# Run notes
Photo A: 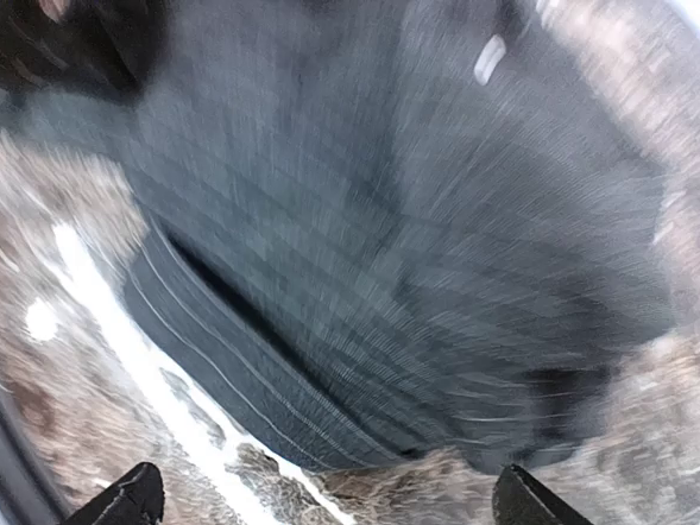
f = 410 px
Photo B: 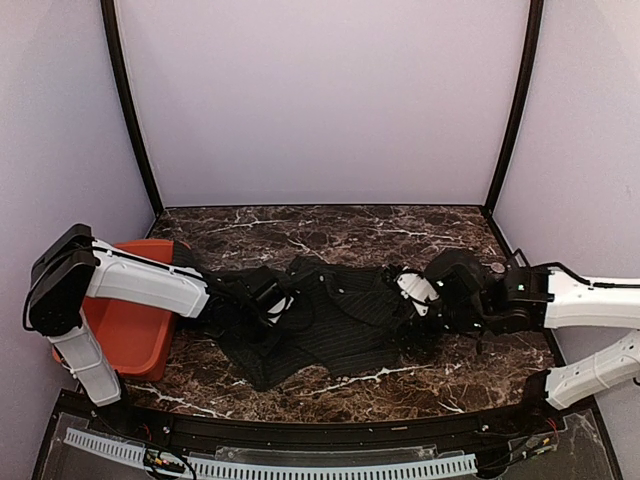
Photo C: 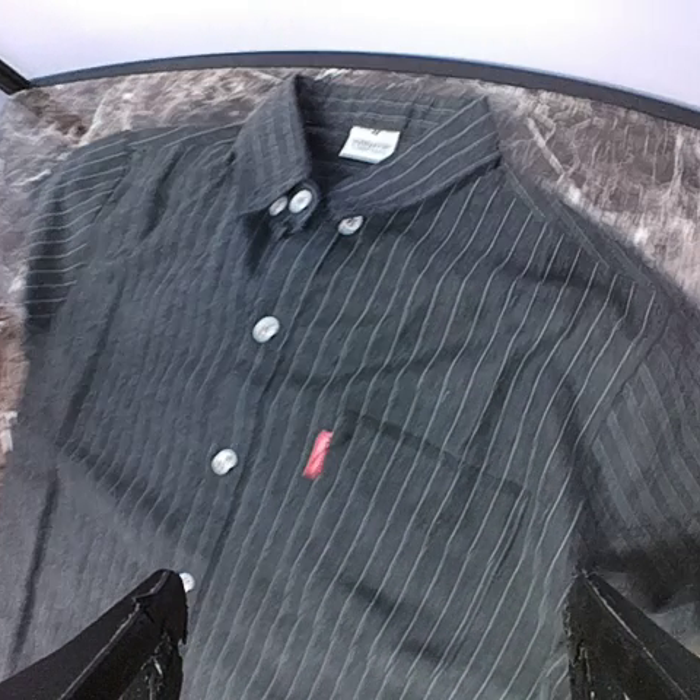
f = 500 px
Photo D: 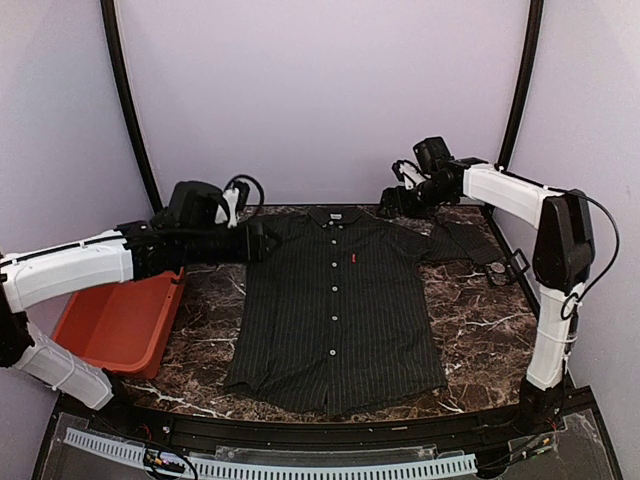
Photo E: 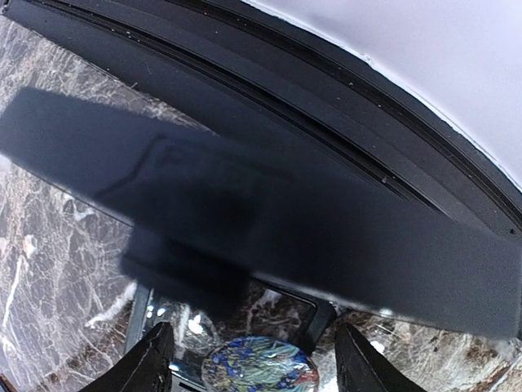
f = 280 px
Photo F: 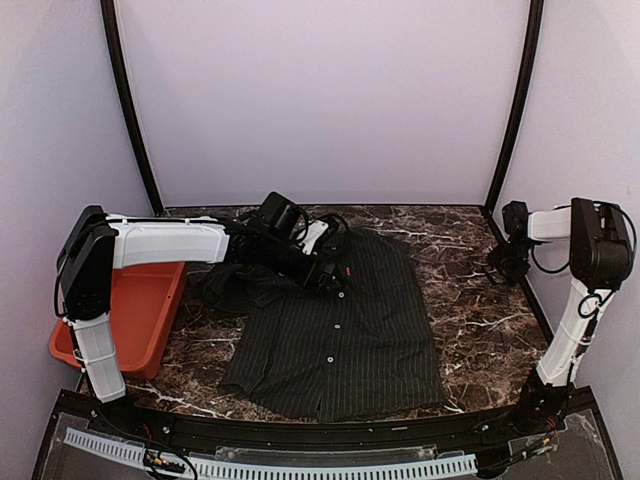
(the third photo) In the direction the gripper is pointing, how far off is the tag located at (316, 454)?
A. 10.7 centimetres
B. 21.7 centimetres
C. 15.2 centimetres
C.

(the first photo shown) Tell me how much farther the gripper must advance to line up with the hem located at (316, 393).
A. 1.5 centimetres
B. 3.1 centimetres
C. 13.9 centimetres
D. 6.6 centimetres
D.

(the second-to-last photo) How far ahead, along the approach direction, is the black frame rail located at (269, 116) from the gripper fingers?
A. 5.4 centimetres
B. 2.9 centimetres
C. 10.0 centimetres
A.

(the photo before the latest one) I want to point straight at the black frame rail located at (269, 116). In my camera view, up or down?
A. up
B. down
A.

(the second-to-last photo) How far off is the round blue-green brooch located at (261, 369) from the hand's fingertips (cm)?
1.2 centimetres

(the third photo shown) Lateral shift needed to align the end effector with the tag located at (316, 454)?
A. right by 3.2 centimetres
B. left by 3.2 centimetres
B.

